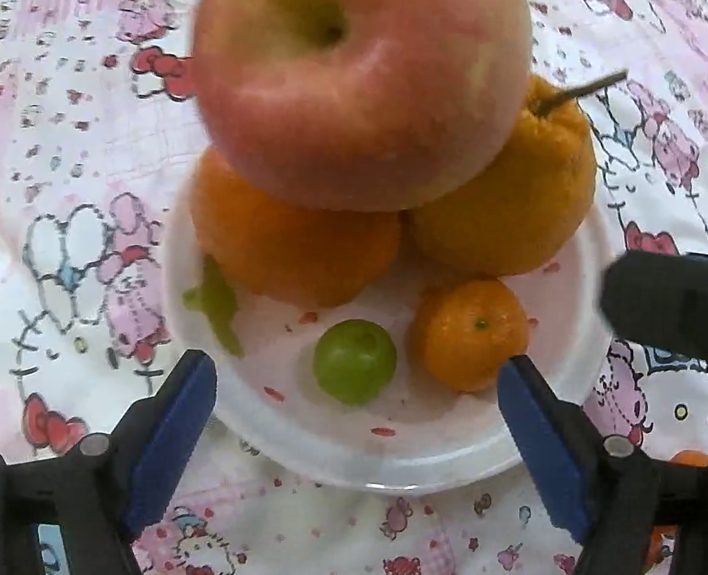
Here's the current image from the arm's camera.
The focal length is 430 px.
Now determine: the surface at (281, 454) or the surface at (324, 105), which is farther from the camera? The surface at (281, 454).
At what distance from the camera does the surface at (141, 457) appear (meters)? ~0.074 m.
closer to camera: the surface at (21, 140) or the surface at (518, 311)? The surface at (518, 311).
